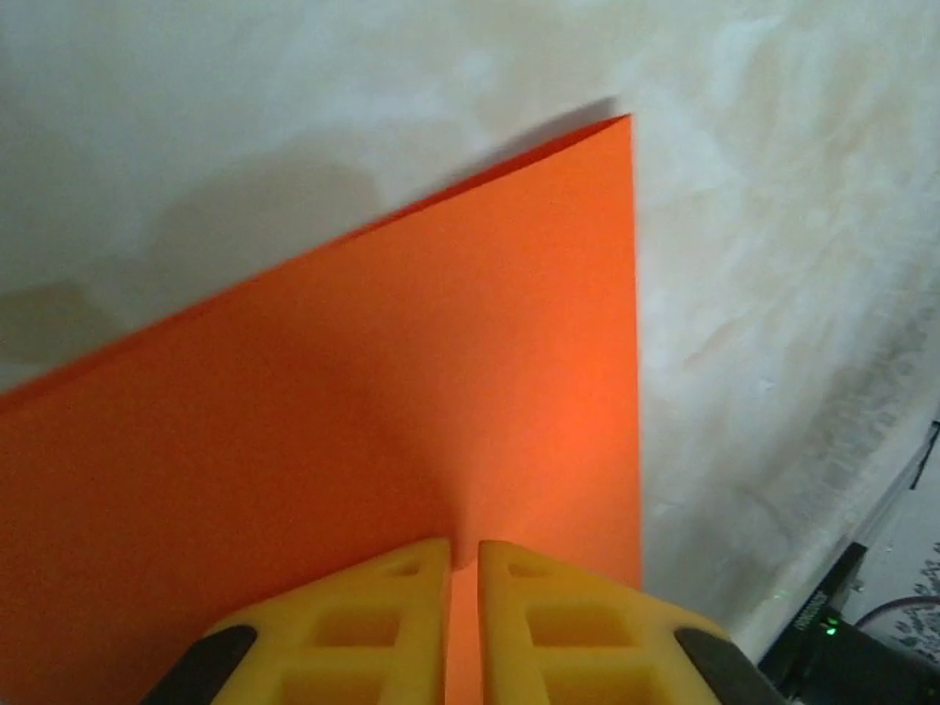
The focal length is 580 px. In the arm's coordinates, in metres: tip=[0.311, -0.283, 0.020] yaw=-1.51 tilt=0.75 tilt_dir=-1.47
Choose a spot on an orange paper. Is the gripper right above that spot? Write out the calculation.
Orange paper: at (426, 378)
Spot straight below the gripper: (448, 554)
Gap right in the image ≈ -0.004 m
Gap up in the image ≈ 0.034 m
Image right, in the arm's axes = (cos(yaw), sin(yaw)) = (cos(-1.51), sin(-1.51)) = (0.061, -0.998)
Image up, in the arm's axes = (-sin(yaw), cos(yaw)) = (0.998, 0.061)
Move = gap right × image right + gap up × image up = -0.004 × (0.061, -0.998) + 0.034 × (0.998, 0.061) = (0.034, 0.006) m
Target = tip + move = (0.311, -0.283) + (0.034, 0.006) = (0.345, -0.277) m
Distance to move = √(0.034² + 0.006²) = 0.035 m
Lined up (within 0.02 m)? 0.035 ≥ 0.02, so no
